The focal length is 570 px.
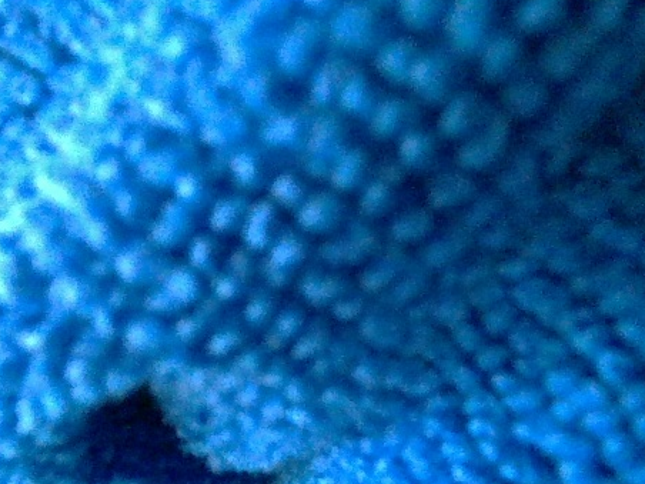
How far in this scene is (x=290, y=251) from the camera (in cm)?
4.7

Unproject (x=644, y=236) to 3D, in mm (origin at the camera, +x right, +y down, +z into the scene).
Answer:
(25, 0, 46)

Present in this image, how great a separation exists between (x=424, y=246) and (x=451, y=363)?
12mm

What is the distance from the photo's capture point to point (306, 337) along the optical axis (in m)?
0.053

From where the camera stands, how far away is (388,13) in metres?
0.042

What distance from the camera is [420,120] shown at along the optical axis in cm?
4.5

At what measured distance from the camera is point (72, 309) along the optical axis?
0.044 meters

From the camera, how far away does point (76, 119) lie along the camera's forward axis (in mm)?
45

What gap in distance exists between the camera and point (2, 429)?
0.045 m

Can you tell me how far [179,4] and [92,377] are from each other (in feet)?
0.100

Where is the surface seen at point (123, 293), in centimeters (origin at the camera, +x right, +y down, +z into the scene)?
(-1.6, 0.4, 4.5)

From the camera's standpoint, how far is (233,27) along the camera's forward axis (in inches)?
1.63

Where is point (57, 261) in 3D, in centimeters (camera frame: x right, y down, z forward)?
(-2.1, 0.2, 4.3)

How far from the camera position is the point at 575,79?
0.045 metres

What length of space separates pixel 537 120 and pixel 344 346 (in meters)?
0.026
